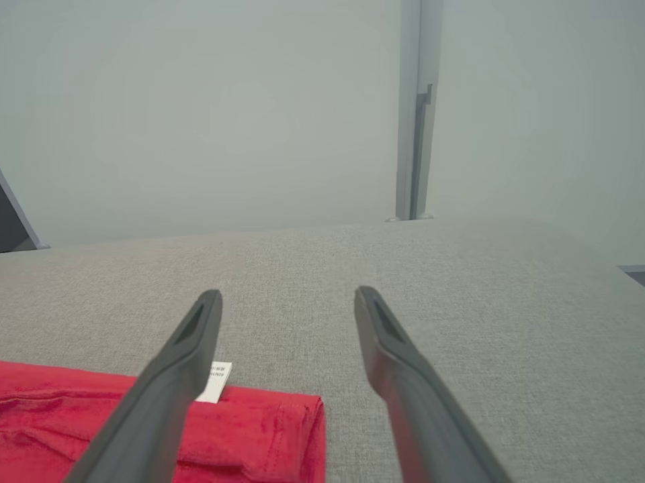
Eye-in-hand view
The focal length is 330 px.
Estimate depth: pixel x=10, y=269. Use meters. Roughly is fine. 0.42
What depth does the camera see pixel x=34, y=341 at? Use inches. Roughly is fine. 11
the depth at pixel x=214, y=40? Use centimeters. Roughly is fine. 63
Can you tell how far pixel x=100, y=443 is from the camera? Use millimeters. 51
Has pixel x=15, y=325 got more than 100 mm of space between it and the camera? Yes.
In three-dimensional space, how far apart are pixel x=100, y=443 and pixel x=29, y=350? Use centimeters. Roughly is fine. 32
